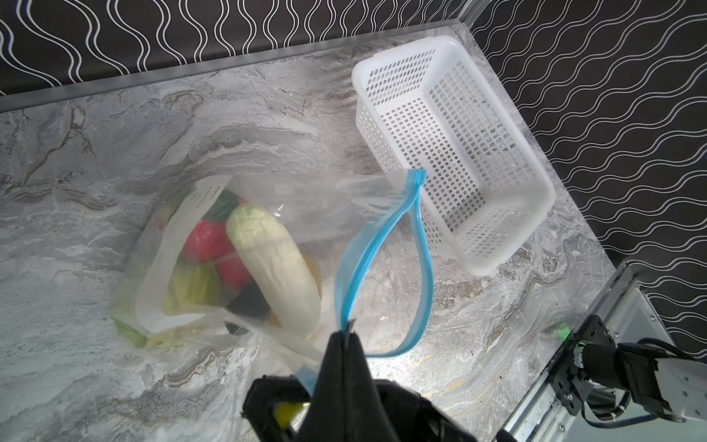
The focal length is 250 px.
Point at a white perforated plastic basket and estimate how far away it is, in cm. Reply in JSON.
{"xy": [433, 120], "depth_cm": 53.3}
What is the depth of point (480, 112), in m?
0.481
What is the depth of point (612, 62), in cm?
51.5
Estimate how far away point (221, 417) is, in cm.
29.6
